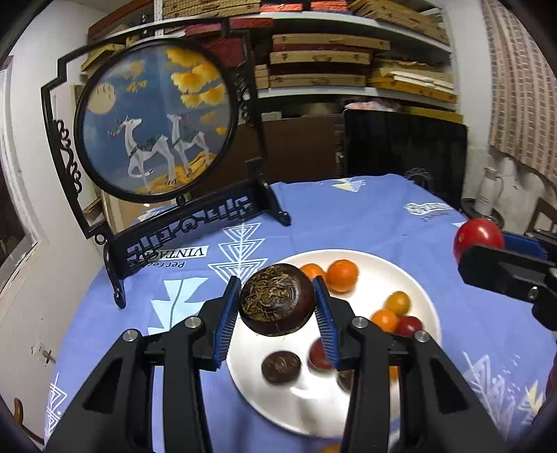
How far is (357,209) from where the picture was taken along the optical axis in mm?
463

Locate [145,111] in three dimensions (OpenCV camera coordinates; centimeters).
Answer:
(-21.5, -19.4, 26.6)

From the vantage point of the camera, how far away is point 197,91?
30.0cm

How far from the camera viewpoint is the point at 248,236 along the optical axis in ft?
1.412

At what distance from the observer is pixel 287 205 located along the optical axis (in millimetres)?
517

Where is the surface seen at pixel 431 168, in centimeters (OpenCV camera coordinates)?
(94.8, -36.7, 101.4)

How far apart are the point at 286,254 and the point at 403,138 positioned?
41.05 inches

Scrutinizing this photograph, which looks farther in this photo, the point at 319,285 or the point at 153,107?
the point at 153,107

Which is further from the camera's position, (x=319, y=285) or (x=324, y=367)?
(x=324, y=367)

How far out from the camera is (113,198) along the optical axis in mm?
1047

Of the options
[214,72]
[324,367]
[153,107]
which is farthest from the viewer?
[214,72]

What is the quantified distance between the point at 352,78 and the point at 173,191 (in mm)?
1082

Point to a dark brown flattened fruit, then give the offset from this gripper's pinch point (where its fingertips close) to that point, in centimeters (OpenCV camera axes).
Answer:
(276, 302), offset (0.1, 0.0, -3.2)

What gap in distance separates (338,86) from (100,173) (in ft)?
3.716

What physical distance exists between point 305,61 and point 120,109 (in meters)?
0.958

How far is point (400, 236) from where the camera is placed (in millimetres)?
360

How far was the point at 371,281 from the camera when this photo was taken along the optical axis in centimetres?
28.0

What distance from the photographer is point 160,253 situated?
1.331 feet
